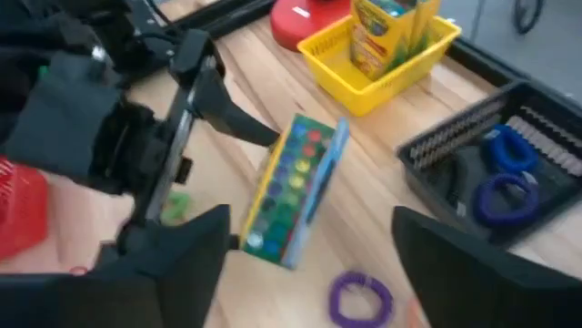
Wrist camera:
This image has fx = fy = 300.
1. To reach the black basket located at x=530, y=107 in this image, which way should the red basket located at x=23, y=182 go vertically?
up
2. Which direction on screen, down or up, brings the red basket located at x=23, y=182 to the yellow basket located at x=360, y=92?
up
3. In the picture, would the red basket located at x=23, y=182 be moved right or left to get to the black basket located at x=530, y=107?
right
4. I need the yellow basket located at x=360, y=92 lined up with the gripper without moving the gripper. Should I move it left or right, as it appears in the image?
left
